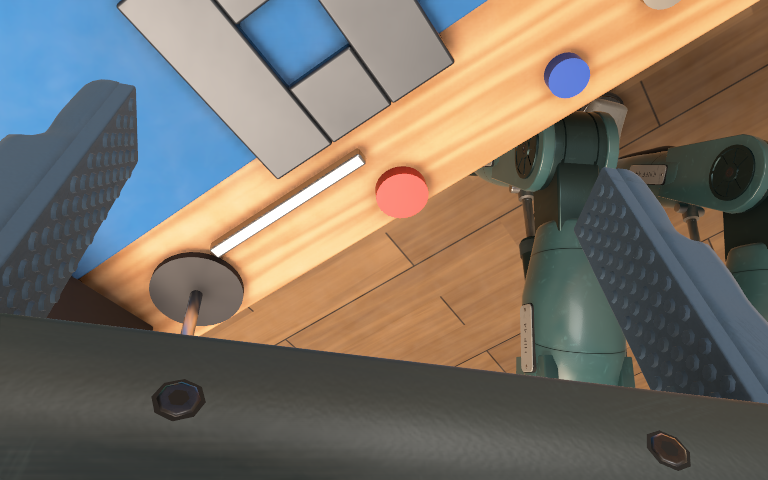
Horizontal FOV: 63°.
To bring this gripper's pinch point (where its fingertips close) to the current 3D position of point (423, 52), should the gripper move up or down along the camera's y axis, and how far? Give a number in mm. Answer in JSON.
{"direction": "up", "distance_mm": 90}

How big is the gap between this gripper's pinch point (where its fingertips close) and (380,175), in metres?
0.275

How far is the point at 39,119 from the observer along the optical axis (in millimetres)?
372

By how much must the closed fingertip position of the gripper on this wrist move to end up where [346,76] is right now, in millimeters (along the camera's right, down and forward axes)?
(-20, -77, 213)

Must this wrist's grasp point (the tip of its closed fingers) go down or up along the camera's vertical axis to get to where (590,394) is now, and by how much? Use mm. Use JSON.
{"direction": "down", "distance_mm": 36}

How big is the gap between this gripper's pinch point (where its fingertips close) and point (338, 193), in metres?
0.281

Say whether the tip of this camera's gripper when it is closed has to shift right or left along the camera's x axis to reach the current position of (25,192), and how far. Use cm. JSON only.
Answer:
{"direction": "left", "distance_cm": 5.5}

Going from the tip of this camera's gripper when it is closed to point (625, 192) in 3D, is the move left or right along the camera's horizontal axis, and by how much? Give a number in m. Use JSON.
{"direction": "right", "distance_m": 0.058}

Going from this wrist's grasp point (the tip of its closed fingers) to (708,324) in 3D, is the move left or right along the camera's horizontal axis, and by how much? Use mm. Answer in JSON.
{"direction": "right", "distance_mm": 59}

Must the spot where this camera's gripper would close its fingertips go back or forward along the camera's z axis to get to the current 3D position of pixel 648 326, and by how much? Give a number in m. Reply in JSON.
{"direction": "back", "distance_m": 0.027}

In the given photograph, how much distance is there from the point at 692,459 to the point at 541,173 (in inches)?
26.97

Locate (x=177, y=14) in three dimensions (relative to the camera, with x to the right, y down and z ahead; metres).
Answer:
(-0.112, -0.122, 0.336)

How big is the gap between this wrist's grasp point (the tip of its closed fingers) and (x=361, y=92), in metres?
0.231

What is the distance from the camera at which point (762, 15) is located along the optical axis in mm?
1152

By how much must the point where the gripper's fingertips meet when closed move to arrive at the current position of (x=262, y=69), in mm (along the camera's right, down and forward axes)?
(-68, -80, 206)

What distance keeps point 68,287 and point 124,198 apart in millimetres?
81

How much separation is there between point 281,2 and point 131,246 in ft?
0.682

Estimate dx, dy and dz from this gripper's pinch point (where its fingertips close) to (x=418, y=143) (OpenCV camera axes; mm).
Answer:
(25, -46, 262)

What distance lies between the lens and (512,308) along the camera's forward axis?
1545mm

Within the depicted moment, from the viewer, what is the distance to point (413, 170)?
422mm
